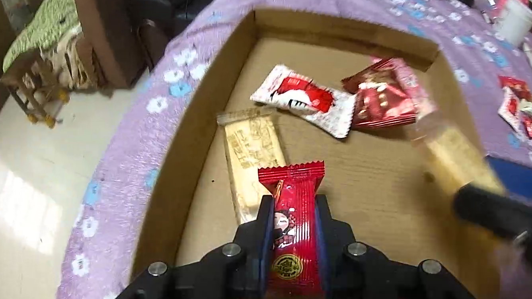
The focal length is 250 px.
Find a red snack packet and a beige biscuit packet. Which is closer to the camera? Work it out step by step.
Red snack packet: at (293, 228), depth ≈ 10.5 cm
Beige biscuit packet: at (252, 149), depth ≈ 15.7 cm
Comparison: 10.5 < 15.7
Closer to the camera: red snack packet
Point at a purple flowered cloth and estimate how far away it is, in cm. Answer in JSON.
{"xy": [137, 129], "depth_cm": 16.5}
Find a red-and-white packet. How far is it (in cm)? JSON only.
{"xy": [304, 99], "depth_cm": 17.5}
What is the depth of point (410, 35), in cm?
21.6
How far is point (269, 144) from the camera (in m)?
0.160
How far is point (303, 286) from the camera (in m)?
0.093
